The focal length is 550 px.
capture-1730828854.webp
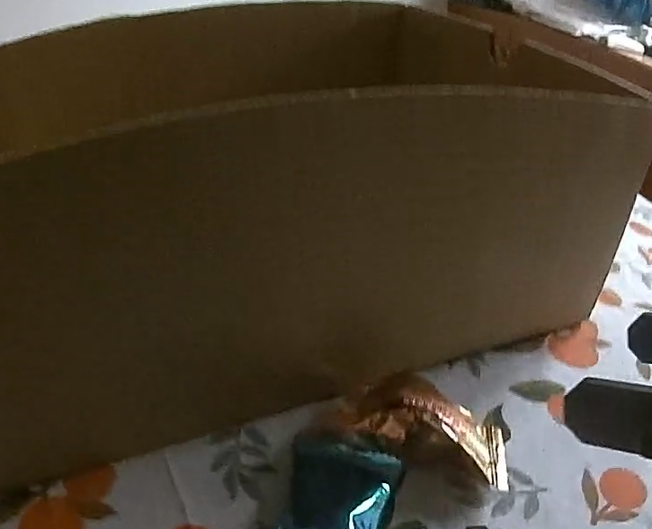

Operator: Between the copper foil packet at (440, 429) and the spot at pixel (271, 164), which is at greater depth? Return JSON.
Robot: {"result": "copper foil packet at (440, 429)"}
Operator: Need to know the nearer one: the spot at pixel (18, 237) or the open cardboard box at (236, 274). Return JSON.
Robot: {"result": "spot at pixel (18, 237)"}
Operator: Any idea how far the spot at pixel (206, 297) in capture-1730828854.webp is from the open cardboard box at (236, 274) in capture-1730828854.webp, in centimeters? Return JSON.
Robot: {"result_cm": 1.1}
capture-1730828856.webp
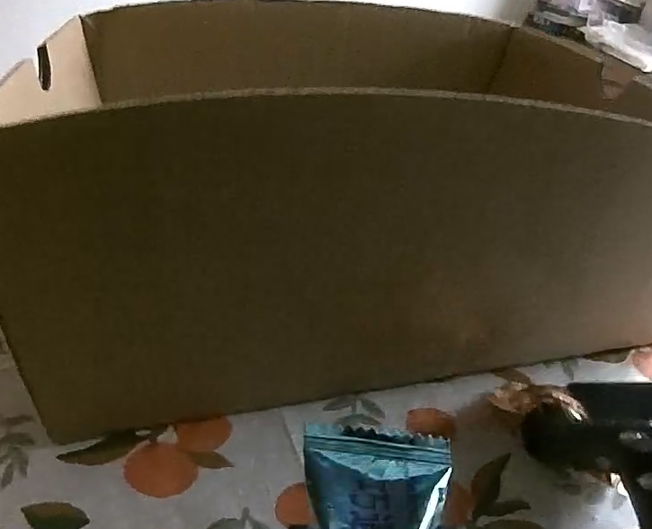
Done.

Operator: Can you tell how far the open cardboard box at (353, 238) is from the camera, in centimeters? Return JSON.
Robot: {"result_cm": 16.6}
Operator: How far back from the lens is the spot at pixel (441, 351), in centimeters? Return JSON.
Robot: {"result_cm": 21.1}
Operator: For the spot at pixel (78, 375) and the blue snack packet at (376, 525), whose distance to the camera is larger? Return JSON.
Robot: {"result": "spot at pixel (78, 375)"}
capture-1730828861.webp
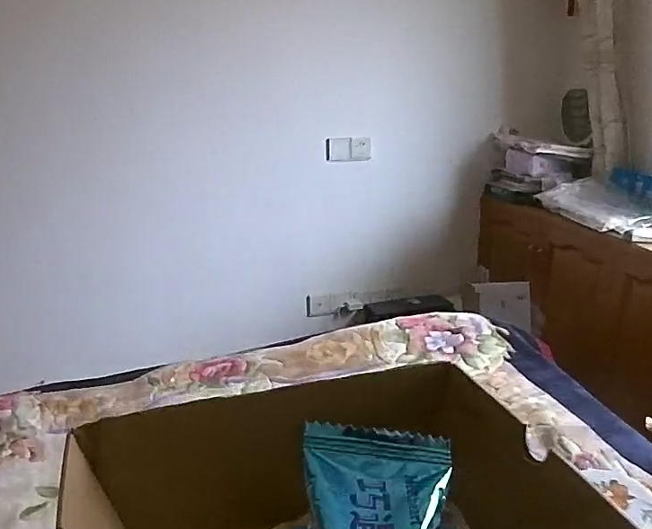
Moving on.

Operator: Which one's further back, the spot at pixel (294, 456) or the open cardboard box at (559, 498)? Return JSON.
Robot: {"result": "spot at pixel (294, 456)"}
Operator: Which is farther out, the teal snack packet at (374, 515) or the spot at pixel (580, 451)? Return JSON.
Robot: {"result": "spot at pixel (580, 451)"}
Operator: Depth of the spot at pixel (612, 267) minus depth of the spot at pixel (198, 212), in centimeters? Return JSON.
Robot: {"result_cm": -31.9}
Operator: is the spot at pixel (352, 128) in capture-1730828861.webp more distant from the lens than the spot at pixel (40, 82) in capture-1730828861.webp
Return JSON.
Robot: {"result": true}
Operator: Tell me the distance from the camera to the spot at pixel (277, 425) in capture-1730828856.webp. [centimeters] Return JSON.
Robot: {"result_cm": 19.8}
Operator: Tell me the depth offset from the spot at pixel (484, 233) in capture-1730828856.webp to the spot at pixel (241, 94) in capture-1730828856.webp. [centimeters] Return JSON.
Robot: {"result_cm": -4.8}
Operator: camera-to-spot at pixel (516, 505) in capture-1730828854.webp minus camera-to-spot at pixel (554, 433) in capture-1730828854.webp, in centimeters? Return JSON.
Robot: {"result_cm": -2.8}
